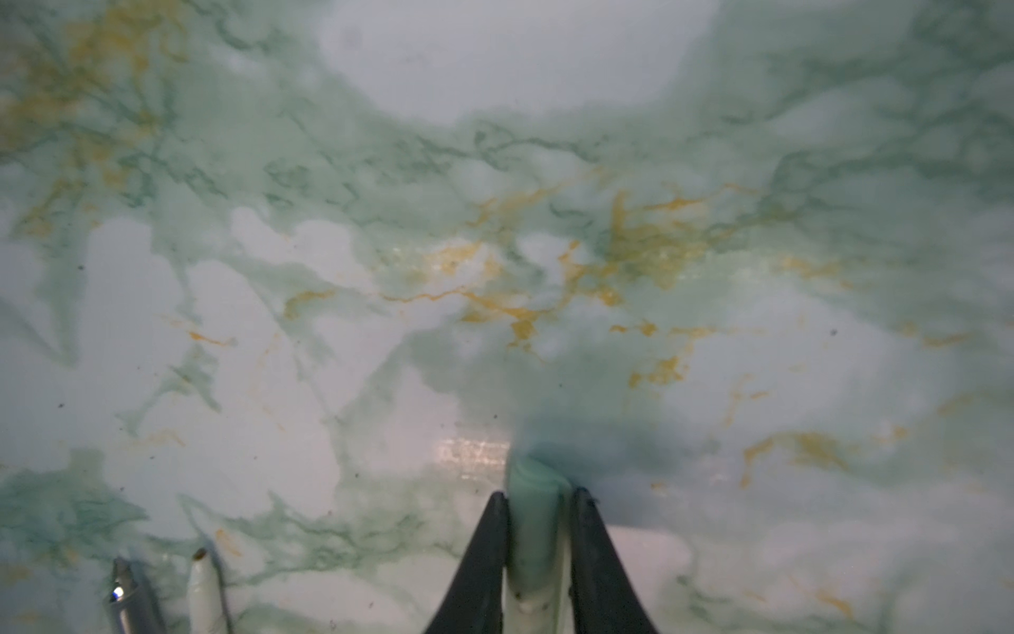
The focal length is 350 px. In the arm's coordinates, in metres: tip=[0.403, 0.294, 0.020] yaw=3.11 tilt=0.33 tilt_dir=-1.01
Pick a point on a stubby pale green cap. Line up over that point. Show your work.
Stubby pale green cap: pixel (535, 549)
Going straight down, the gripper lands at: (532, 509)
Offset right in the image ≈ 0.002 m
Offset up in the image ≈ -0.002 m
Image right, in the arm's axes = (cos(yaw), sin(yaw)) = (cos(3.11), sin(3.11)) = (-1.000, 0.032)
Image up, in the arm's axes = (-sin(yaw), cos(yaw)) = (-0.032, -1.000)
Move = offset right · image right + offset up · image up = 0.002 · (-1.000, 0.032) + (-0.002) · (-0.032, -1.000) = (-0.002, 0.002) m
New position = tip + move = (0.403, 0.294) + (-0.002, 0.002) = (0.401, 0.296) m
Distance to move = √((-0.002)² + 0.002²) = 0.003 m
Lined up before the move (within 0.02 m)? 0.003 < 0.02, so yes
